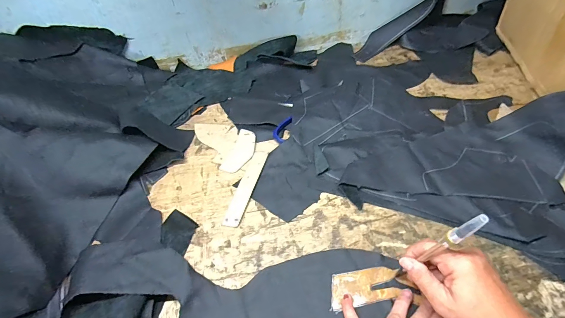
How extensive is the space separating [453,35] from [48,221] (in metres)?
0.78

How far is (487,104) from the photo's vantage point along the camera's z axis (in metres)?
0.52

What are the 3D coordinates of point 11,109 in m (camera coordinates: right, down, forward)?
(-0.391, -0.071, 0.432)

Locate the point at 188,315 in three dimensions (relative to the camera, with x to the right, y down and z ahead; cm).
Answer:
(-10.8, 17.9, 34.3)

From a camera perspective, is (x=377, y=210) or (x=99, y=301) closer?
(x=99, y=301)

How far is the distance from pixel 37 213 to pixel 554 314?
641 mm

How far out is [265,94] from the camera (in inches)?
22.55

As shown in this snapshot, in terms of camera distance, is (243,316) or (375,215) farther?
(375,215)

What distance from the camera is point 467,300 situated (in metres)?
0.27

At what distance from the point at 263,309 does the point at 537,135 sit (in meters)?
0.45

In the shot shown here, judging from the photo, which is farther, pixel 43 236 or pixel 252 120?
pixel 252 120

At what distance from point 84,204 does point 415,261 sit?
44.5 centimetres

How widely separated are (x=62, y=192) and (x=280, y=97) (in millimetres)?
376

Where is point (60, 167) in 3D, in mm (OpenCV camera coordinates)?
(-324, 12, 438)

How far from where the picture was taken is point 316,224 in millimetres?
415

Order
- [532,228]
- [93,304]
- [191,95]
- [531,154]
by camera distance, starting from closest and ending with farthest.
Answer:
[93,304]
[532,228]
[531,154]
[191,95]

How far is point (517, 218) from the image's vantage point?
386 millimetres

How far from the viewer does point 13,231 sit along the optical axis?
374mm

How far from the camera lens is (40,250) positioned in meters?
0.38

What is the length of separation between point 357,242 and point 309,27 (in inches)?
17.79

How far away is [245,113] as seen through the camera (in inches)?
21.49

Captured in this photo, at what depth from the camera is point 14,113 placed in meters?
0.43

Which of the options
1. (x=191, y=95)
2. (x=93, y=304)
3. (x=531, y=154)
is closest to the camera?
(x=93, y=304)
